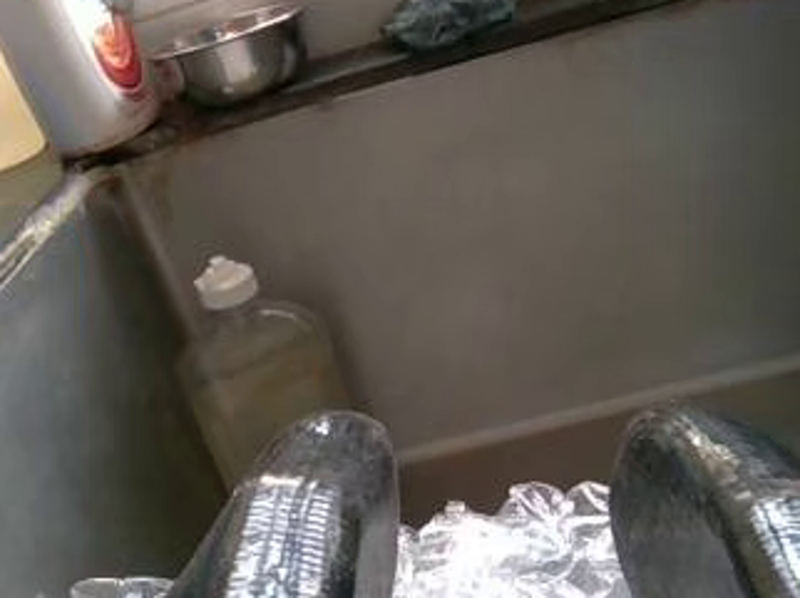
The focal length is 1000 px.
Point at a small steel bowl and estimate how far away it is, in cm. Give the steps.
Pixel: (247, 55)
Opposite edges: (181, 83), (299, 35)
Size in the image = √((299 − 181)² + (83 − 35)²) = 127 px
Actual size ≈ 6.5 cm
Distance from the camera = focal length × actual size / size in the image = 1000 × 6.5 / 127 = 51.2 cm
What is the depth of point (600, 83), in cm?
50.2
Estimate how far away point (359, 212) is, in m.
0.532
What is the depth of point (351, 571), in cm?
7.0
